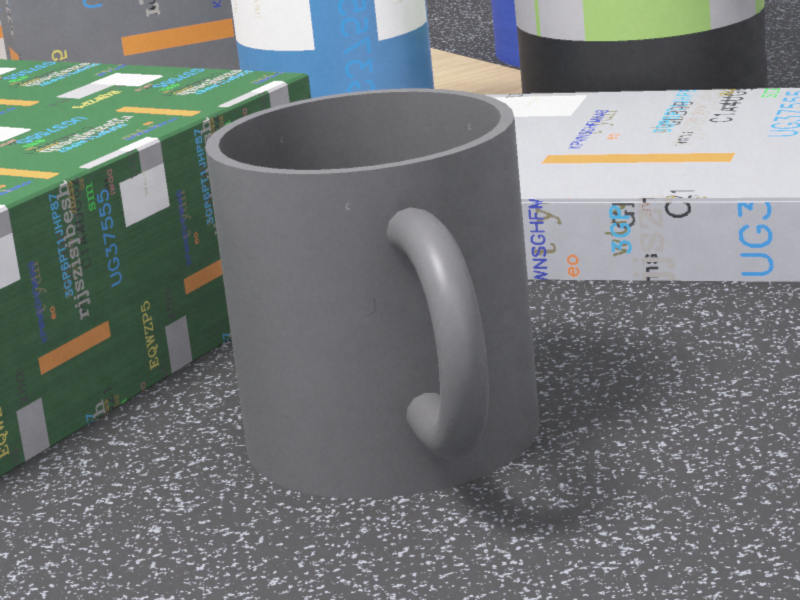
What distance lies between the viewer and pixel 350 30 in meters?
0.636

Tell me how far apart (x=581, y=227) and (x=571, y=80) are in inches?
5.21

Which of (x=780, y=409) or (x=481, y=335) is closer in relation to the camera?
(x=481, y=335)

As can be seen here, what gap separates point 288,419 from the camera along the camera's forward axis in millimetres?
438

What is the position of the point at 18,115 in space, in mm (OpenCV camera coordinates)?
(-106, -51, 544)

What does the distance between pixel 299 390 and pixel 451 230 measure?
0.164 ft

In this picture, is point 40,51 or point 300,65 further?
point 40,51

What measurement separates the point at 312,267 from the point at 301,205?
0.046ft

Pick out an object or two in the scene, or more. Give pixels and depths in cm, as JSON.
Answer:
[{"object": "mug", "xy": [363, 295], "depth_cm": 42.0}]

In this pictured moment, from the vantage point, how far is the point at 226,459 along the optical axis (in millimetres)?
465

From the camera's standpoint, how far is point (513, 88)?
2.545 feet

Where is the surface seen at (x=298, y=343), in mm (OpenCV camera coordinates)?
(-22, 10, 429)

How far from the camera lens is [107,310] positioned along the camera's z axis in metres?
0.494

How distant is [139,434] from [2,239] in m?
0.061

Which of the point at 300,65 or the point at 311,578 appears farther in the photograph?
the point at 300,65

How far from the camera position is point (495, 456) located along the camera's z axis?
44.3 centimetres

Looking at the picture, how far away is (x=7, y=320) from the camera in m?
0.463

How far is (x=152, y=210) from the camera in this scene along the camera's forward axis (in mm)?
505
